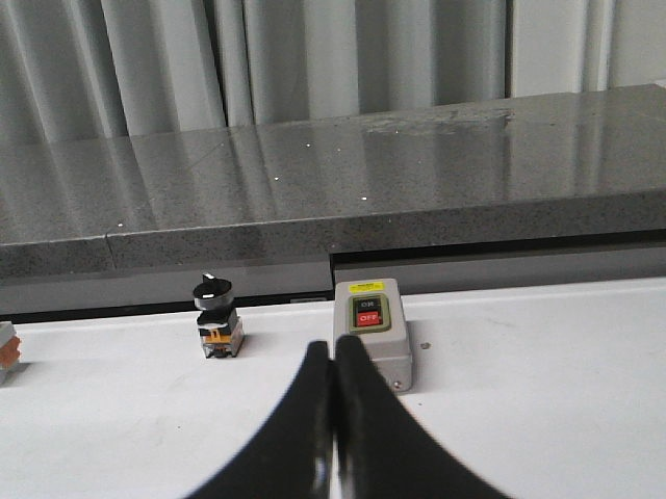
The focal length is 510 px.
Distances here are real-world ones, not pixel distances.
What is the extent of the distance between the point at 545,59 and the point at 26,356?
994 mm

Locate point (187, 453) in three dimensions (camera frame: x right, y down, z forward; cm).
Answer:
(-10.0, 15.3, 36.4)

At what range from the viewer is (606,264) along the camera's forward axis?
51.2 centimetres

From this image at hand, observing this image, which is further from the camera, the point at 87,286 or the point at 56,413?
the point at 87,286

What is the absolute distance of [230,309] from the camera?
18.03 inches

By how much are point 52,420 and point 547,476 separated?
0.367 meters

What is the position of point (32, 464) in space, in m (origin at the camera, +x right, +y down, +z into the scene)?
(-0.212, 0.162, 0.369)

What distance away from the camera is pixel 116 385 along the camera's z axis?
0.447 meters

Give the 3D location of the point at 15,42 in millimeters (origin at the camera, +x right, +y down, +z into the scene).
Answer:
(-648, -403, 1063)

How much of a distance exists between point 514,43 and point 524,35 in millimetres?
22

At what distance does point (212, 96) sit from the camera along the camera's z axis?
1070 mm

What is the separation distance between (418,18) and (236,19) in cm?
35.8

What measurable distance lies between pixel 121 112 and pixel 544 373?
1.023 metres

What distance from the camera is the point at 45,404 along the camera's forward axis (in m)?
0.432

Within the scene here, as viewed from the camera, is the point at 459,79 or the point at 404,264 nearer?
the point at 404,264

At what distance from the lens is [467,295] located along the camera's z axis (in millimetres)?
518

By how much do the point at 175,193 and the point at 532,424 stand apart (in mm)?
478

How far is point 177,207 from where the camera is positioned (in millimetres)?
589

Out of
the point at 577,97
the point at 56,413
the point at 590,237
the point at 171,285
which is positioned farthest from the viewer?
the point at 577,97

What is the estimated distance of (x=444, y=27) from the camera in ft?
3.344

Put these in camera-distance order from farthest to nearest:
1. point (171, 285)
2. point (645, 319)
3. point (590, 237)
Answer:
1. point (171, 285)
2. point (590, 237)
3. point (645, 319)

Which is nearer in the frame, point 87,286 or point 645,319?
point 645,319

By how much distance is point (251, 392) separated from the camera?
0.417 metres
